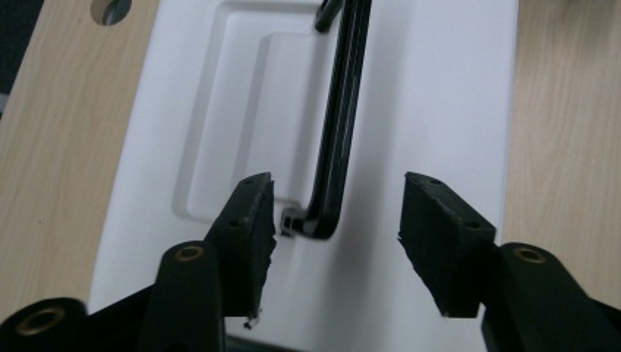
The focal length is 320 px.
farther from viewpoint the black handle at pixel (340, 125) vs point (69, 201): Point (69, 201).
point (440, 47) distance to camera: 143 mm.
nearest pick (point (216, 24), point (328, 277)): Point (328, 277).
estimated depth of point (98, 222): 306 mm.
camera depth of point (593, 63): 270 mm.
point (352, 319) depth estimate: 129 mm.
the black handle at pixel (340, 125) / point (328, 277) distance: 64 mm.
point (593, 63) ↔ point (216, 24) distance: 310 mm.
